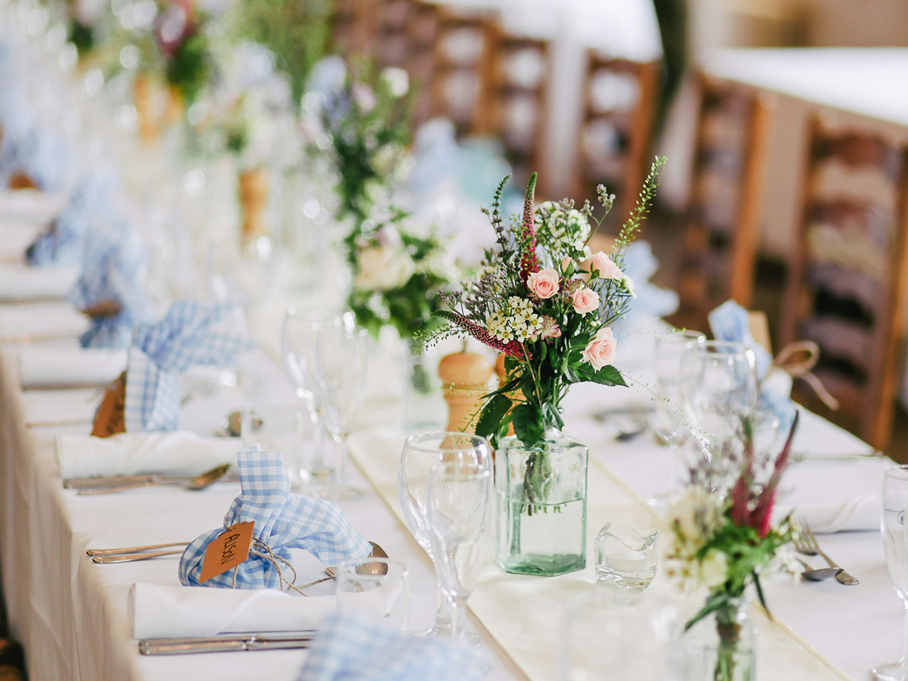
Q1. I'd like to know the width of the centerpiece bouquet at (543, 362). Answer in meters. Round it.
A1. 0.17 meters.

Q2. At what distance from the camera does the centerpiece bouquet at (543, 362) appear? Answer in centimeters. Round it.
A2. 163 centimeters.

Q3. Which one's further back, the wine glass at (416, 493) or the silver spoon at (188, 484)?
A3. The silver spoon.

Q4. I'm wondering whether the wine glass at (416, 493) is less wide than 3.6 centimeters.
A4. No.

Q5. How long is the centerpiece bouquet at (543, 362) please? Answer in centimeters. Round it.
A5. 35 centimeters.

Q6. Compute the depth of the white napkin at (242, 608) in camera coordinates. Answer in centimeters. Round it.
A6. 149 centimeters.

